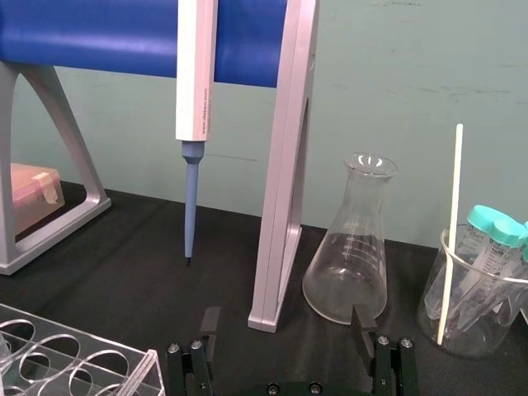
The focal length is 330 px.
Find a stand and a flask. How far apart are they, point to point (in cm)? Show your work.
Stand: at (285, 165), depth ≈ 25.2 cm
Flask: at (351, 248), depth ≈ 27.6 cm
Offset in the image plane ≈ 8.9 cm
Depth offset = 27.6 − 25.2 = 2.4 cm
Straight-line distance = √(offset in the image plane² + depth offset²) = √(8.9² + 2.4²) = 9.2 cm
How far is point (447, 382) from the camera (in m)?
0.26
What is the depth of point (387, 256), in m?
0.40
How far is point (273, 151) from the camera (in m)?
0.25
